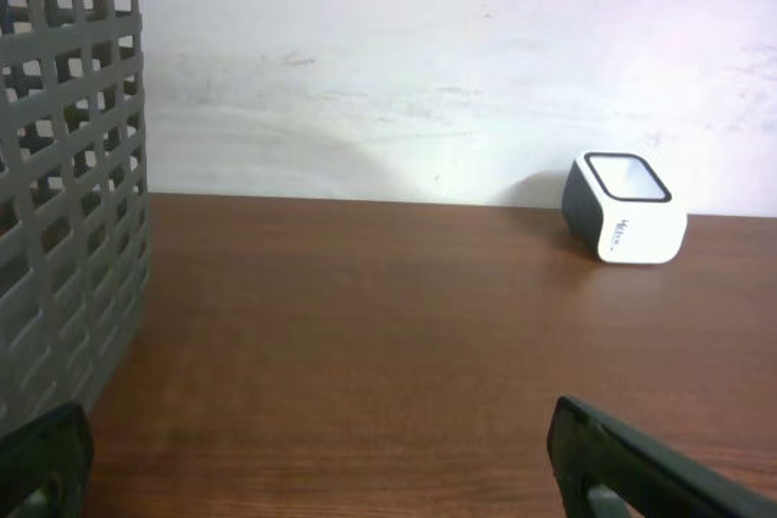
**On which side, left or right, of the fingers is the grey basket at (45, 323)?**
Left

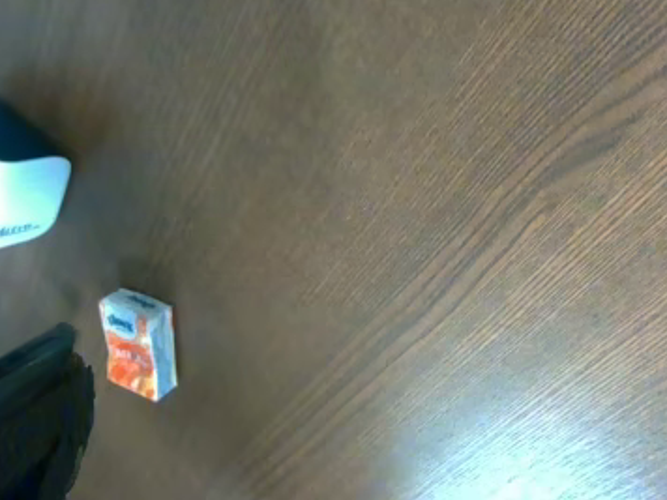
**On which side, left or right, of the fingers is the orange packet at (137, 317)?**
Left

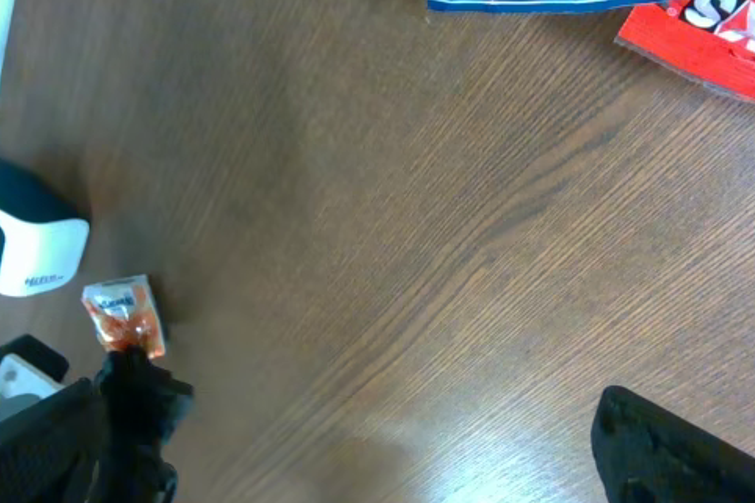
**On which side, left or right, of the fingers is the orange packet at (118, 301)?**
Left

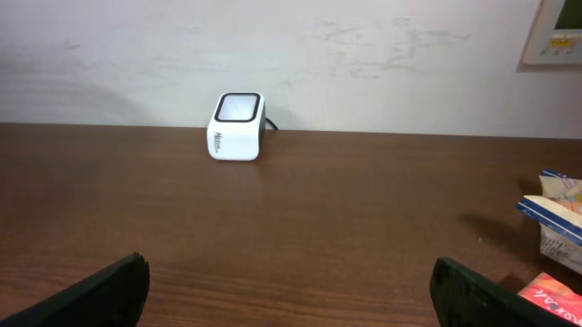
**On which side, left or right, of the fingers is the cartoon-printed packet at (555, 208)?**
Right

